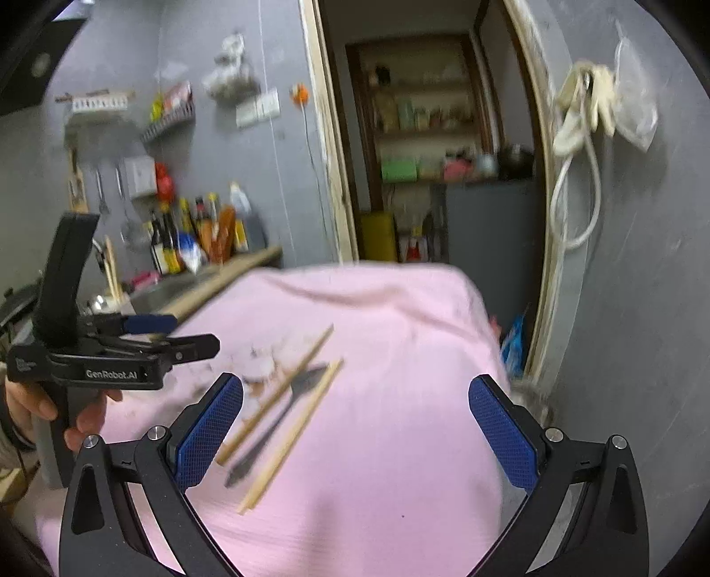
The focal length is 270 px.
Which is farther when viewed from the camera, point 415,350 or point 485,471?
point 415,350

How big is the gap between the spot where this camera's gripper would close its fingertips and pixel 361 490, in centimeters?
10.2

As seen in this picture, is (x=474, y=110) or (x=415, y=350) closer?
(x=415, y=350)

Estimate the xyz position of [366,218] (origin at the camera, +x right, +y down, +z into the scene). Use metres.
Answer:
(0.093, -0.512, 1.753)

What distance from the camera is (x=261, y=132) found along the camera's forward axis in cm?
76.2

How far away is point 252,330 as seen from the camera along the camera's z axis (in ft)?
1.291

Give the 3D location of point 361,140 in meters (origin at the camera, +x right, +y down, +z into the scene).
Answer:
(0.071, -1.145, 1.785)

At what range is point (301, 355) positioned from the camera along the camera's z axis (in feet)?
1.073

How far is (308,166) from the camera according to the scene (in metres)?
0.789

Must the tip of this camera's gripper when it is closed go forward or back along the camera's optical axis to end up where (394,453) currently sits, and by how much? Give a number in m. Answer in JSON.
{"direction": "forward", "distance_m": 0.051}

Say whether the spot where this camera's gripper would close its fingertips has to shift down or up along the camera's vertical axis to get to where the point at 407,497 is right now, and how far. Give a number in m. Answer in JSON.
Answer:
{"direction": "down", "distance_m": 0.097}

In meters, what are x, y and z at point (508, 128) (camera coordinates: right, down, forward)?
(0.957, -1.023, 1.234)

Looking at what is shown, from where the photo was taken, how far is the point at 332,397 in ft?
0.832

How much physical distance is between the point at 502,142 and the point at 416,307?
69.16 inches

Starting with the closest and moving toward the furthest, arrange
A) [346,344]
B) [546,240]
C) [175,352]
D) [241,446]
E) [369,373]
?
[175,352] < [241,446] < [369,373] < [346,344] < [546,240]

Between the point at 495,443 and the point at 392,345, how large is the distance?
0.238 m

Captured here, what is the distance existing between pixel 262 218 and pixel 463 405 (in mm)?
883

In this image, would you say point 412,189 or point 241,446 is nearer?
point 241,446

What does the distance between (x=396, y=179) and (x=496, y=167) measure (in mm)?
817

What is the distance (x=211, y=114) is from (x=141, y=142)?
0.351 m

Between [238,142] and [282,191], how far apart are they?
0.852ft

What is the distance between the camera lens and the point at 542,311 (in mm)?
827

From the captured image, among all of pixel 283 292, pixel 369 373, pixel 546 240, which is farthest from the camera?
pixel 546 240

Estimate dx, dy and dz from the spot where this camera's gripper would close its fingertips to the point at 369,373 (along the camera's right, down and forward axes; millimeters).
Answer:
(17, 44, 148)

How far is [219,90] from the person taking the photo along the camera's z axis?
0.627 m

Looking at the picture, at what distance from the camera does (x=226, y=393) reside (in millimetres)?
88

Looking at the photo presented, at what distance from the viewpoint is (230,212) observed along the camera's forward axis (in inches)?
31.62
